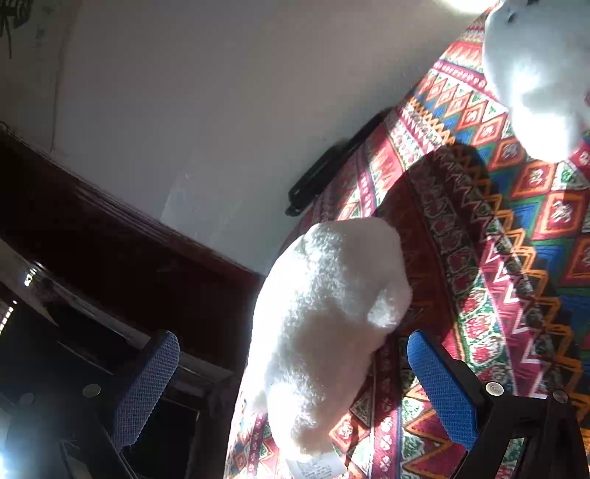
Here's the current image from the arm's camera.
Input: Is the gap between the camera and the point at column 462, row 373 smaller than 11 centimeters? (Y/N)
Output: Y
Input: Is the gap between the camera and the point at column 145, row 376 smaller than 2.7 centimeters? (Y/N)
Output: N
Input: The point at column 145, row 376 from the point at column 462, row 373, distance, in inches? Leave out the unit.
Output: 4.6
